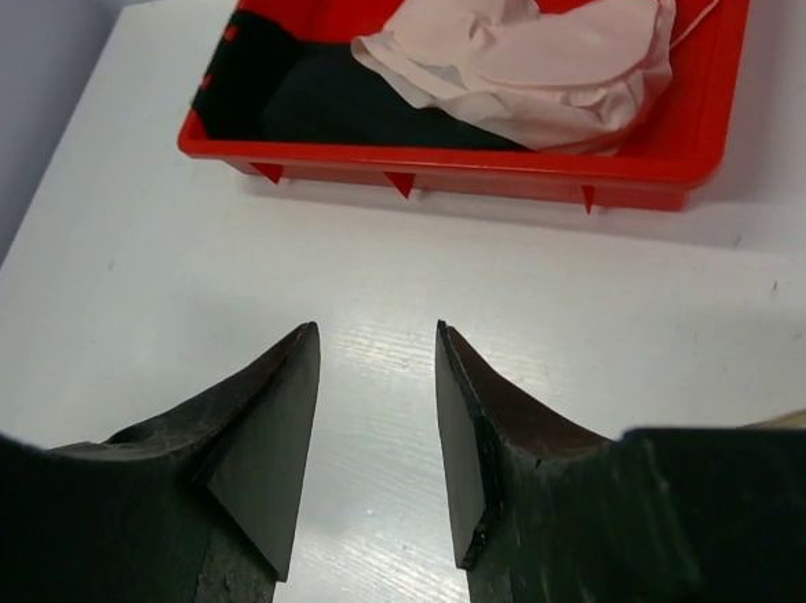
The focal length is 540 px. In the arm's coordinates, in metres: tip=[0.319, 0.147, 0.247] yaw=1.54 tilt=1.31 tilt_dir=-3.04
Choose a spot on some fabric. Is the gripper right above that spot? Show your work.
Fabric: at (565, 83)
Going straight down, the gripper lands at: (552, 430)
Offset right in the picture ≈ 0.044 m
Offset up in the picture ≈ 0.211 m
Picture right, in the arm's axes = (cos(yaw), sin(yaw)) = (cos(1.54), sin(1.54)) = (0.031, 1.000)
Picture up, in the arm's axes = (-sin(yaw), cos(yaw)) = (-1.000, 0.031)
Move = offset right · picture right + offset up · picture up = 0.044 · (0.031, 1.000) + 0.211 · (-1.000, 0.031) = (-0.210, 0.051) m
New position = tip + move = (0.319, 0.147) + (-0.210, 0.051) = (0.109, 0.198) m
Distance to move = √((-0.210)² + 0.051²) = 0.216 m
Lined up (within 0.02 m)? 0.216 ≥ 0.02, so no
